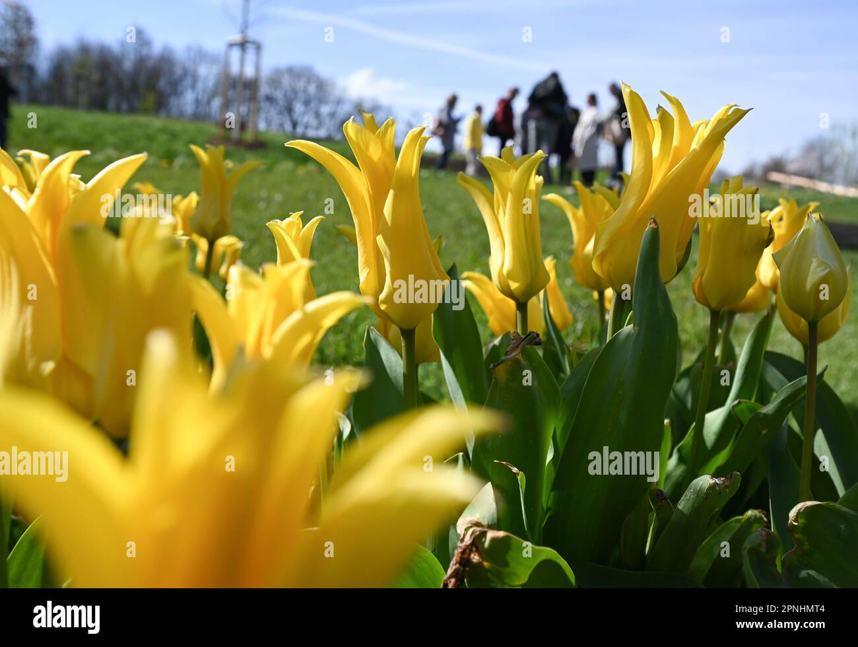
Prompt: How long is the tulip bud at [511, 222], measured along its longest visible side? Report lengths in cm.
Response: around 6.4 cm

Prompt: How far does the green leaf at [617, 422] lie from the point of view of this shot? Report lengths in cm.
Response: around 44.9 cm

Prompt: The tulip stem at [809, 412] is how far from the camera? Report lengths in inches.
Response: around 18.7 in

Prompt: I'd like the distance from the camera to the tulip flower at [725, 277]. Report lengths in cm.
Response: around 49.8 cm

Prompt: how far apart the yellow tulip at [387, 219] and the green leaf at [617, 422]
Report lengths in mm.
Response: around 114 mm

